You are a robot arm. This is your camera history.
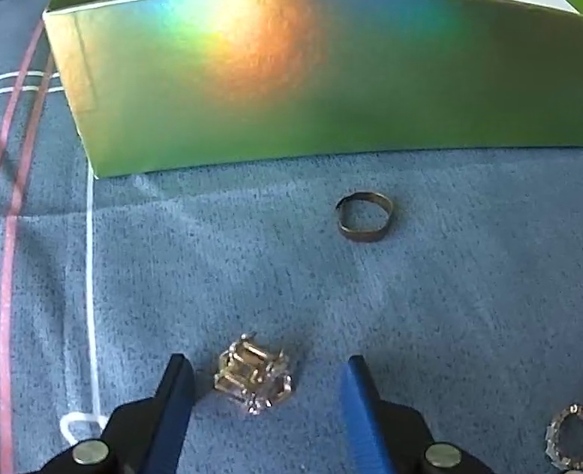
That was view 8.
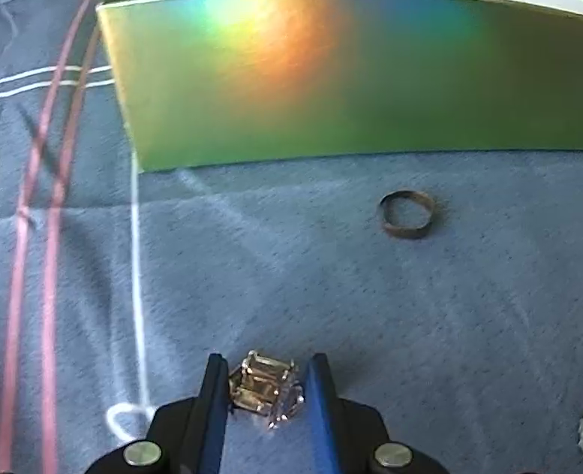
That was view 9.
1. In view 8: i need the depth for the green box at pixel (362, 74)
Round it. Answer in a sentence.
I'd say 14 cm.
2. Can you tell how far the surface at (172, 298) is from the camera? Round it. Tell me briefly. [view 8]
Roughly 14 cm from the viewpoint.
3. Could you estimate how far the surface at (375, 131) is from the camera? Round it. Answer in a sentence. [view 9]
It's roughly 17 cm from the lens.
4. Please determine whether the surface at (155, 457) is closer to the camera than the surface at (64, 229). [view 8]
Yes
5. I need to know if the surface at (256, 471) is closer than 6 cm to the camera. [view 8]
No
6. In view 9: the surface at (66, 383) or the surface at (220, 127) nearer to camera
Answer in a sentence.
The surface at (66, 383) is the nearer one.
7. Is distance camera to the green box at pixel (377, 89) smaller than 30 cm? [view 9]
Yes
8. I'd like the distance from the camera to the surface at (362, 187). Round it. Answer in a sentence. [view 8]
It's roughly 17 cm from the lens.
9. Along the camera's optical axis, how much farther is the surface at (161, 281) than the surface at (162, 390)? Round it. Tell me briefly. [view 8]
4 cm behind.
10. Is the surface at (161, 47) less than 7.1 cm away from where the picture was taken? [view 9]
No
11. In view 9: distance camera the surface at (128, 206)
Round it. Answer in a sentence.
I'd estimate 16 cm.
